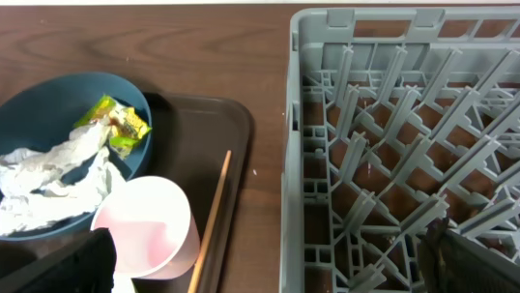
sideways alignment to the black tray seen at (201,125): Left: 76 mm.
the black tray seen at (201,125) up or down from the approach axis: Down.
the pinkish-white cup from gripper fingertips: 176 mm.
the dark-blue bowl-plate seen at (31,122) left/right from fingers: Left: 279 mm.
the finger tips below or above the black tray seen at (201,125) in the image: Below.
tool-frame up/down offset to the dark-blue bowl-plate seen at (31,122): Down: 65 mm.
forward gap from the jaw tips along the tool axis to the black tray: 285 mm.
